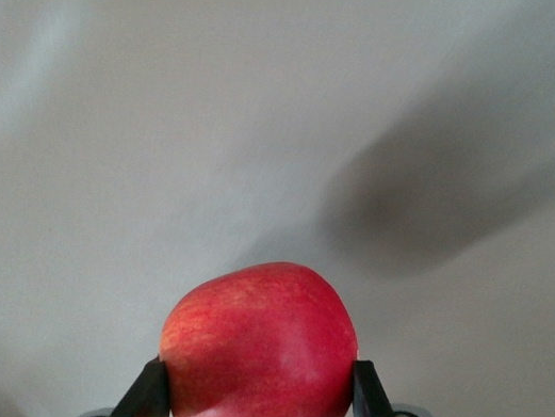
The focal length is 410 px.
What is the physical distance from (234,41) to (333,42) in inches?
2.23

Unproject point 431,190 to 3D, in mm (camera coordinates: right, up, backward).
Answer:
(84, 10, -221)

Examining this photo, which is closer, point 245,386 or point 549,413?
point 245,386

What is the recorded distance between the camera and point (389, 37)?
20.5 centimetres

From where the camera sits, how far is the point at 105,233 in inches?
12.50

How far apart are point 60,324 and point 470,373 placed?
344mm

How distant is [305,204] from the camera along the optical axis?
251 millimetres

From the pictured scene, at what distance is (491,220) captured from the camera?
0.706ft

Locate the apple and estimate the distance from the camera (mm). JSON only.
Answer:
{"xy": [259, 361], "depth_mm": 136}

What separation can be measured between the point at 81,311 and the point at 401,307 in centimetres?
27.3

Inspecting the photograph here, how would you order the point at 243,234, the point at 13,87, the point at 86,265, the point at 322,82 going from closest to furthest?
the point at 322,82 < the point at 243,234 < the point at 13,87 < the point at 86,265

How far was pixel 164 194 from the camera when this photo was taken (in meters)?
0.29

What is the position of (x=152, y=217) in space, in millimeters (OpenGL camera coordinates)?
(-89, -6, -296)

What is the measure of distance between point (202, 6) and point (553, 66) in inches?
7.08

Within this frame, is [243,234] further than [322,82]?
Yes

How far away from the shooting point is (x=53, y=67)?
284 millimetres

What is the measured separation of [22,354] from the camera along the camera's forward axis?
0.41 m

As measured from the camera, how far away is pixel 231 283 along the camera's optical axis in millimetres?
156
